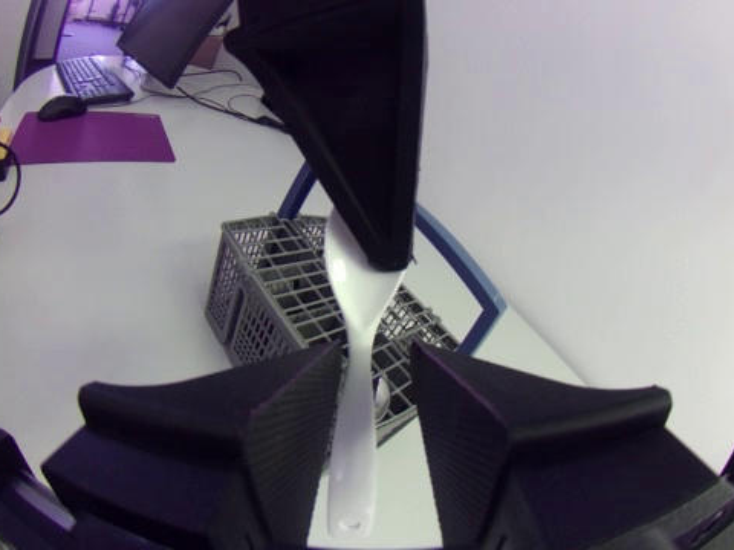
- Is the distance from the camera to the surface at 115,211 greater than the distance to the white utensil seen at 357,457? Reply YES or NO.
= YES
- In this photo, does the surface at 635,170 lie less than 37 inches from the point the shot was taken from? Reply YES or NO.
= YES
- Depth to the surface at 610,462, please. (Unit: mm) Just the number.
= 33
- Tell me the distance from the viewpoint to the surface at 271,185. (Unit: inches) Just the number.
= 25.3
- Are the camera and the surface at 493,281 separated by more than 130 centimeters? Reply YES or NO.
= NO
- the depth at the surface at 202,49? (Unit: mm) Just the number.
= 1613
